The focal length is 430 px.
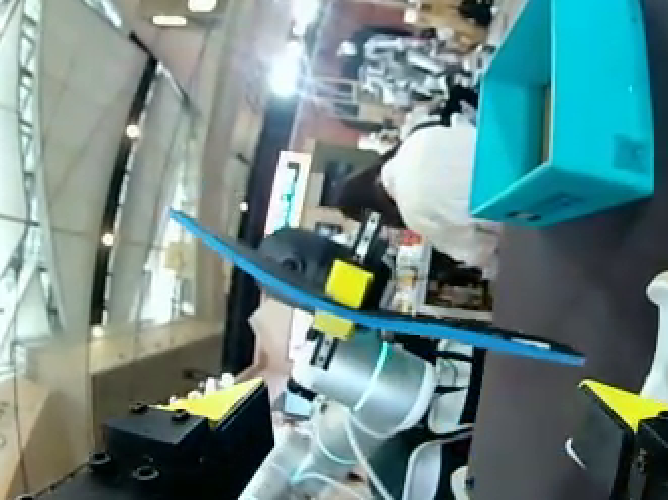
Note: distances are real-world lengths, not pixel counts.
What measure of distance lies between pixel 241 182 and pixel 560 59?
7.089m

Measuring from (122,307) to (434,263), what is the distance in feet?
16.748

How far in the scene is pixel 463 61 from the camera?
4.092m

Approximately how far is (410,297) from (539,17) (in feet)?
7.632

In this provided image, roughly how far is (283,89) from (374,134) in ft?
5.478

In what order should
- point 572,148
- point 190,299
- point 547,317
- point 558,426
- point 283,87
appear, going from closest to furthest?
point 572,148
point 558,426
point 547,317
point 283,87
point 190,299

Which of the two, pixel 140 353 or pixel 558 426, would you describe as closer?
pixel 558 426

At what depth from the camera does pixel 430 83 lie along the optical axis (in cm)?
423.5

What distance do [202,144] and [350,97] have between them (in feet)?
8.509

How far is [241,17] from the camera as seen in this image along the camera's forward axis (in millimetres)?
5979

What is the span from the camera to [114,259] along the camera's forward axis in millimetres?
5695

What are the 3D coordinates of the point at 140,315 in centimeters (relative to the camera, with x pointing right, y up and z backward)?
(-316.6, -104.8, -632.2)

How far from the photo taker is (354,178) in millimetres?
1529

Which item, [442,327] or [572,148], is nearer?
[442,327]

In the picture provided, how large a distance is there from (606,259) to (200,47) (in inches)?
278.95

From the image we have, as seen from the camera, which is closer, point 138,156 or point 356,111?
point 138,156

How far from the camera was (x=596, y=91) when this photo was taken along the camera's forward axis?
1.262 feet

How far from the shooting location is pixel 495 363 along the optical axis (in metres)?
0.869

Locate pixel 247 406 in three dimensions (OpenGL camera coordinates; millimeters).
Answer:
(-23, -38, -99)

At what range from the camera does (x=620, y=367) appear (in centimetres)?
40.2

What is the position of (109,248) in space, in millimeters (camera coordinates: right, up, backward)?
(-3329, -15, -5651)

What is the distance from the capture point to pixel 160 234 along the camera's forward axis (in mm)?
6623

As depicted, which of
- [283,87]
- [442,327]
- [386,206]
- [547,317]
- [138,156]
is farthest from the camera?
[283,87]
